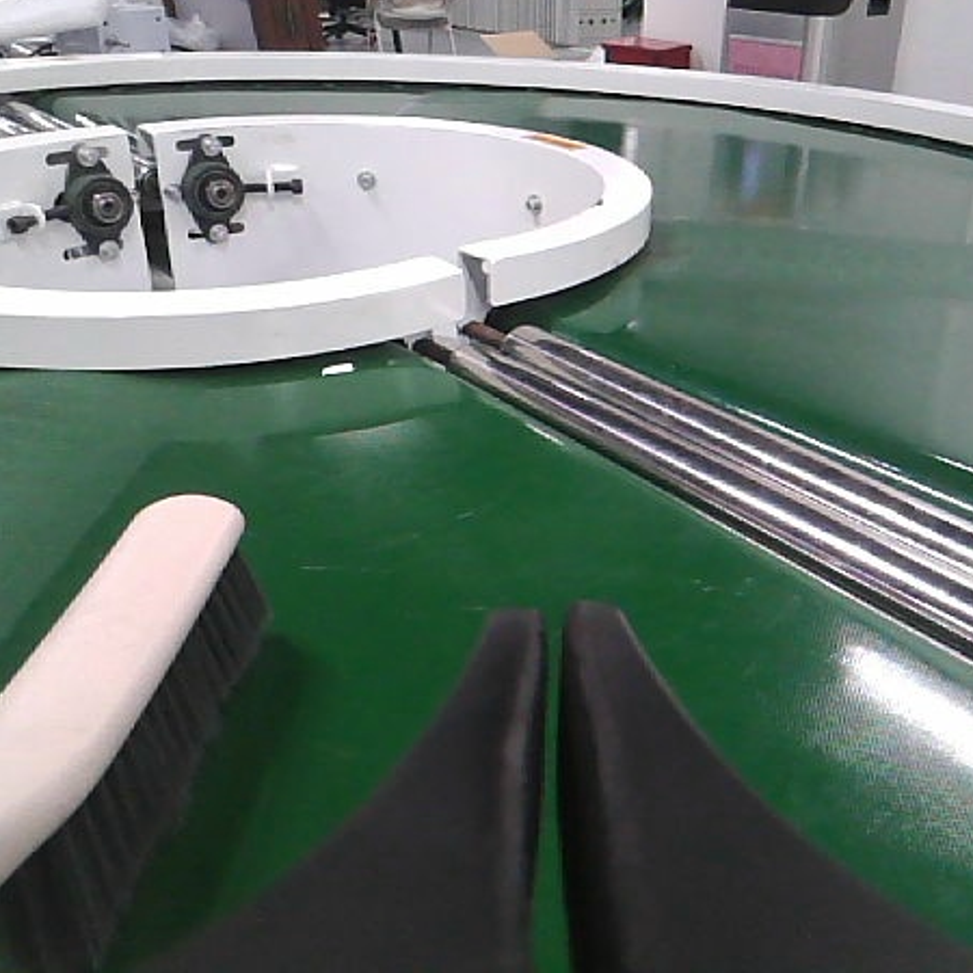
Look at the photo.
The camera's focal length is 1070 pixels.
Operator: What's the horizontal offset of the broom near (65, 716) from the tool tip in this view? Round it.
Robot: Left by 12 centimetres
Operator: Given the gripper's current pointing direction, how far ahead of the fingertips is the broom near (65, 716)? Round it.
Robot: About 12 centimetres
